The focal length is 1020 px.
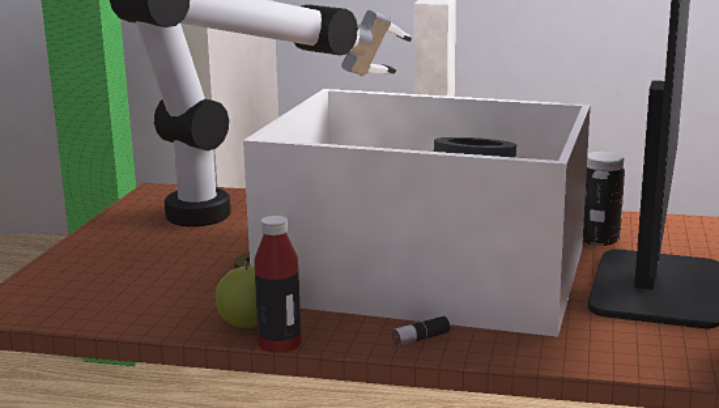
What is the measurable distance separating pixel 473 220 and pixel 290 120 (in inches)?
12.62

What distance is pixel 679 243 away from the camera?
1.511m

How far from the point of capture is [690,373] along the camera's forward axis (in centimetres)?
113.5

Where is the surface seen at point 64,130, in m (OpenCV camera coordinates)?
(-0.733, -0.184, 2.592)

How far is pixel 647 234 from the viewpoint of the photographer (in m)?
1.309

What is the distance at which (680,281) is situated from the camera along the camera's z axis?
1.353 metres

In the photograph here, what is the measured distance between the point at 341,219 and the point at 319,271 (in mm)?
80

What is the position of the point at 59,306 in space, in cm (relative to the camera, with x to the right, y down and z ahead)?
(-38.8, 13.3, 134.8)

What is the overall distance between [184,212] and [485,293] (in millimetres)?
573

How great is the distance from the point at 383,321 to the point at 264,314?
0.166m

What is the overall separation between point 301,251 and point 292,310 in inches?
4.67

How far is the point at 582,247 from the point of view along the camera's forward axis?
1.504 metres

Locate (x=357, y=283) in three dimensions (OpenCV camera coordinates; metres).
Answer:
(-0.002, 0.100, 1.289)

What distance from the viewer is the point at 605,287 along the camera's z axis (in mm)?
1342

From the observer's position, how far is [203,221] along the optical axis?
5.307ft

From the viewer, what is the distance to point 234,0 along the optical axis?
5.184 ft

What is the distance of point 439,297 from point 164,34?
1.912 ft

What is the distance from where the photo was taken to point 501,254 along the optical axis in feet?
3.997
